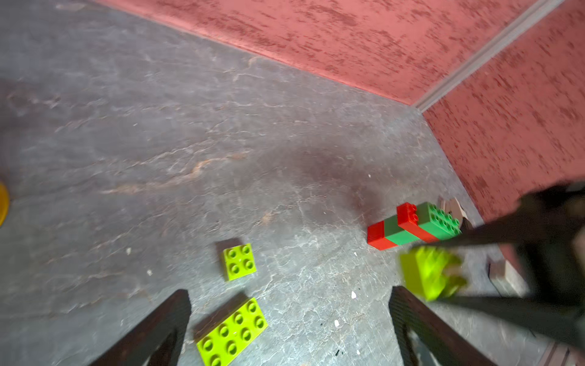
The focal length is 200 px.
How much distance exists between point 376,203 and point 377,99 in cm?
37.5

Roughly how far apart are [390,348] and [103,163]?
0.434 meters

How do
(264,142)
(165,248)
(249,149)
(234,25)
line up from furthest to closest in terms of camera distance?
(234,25) > (264,142) > (249,149) > (165,248)

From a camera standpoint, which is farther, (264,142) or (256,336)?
(264,142)

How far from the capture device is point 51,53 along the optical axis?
0.255 metres

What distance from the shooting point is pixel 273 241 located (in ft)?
0.926

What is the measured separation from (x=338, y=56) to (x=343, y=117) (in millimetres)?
164

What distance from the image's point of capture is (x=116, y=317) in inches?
7.16

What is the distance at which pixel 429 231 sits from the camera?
0.293 m

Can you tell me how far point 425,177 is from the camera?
22.78 inches

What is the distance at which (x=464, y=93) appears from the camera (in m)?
0.710

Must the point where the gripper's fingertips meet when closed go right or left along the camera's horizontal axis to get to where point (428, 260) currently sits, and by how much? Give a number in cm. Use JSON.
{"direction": "right", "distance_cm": 10.6}

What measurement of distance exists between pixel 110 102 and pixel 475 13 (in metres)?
0.827

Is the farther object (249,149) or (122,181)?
(249,149)

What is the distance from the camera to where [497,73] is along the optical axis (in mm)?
640

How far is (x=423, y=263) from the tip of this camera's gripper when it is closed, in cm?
11.8

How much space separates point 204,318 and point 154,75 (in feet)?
1.053

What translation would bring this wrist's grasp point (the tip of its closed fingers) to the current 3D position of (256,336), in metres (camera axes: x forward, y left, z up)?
(0.112, 0.035, -0.096)

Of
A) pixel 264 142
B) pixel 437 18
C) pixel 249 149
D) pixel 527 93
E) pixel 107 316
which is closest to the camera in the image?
pixel 107 316

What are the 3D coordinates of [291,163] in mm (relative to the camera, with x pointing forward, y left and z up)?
(361, -1, 29)

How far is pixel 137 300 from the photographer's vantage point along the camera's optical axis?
0.633ft

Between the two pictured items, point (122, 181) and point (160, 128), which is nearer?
point (122, 181)

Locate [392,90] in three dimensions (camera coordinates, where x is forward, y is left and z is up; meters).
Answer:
(0.716, -0.356, 0.298)

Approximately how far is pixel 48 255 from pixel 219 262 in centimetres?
14.6

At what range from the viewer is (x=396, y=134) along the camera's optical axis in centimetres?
61.1

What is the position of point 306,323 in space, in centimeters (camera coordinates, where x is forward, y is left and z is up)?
(25.6, -2.1, -16.6)

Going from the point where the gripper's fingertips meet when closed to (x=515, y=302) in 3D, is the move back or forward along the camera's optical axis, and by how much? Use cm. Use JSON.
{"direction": "forward", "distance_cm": 3.1}
